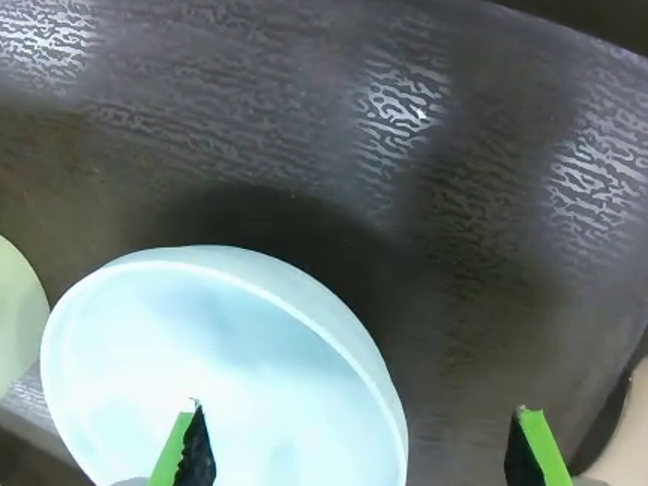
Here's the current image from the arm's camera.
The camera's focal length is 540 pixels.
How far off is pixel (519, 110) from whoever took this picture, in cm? 14.3 cm
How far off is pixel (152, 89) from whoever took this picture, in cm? 16.4 cm
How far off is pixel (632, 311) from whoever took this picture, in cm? 15.5 cm
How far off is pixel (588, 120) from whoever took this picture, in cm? 13.9 cm
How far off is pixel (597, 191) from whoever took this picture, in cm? 14.5 cm
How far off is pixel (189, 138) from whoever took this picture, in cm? 16.8 cm
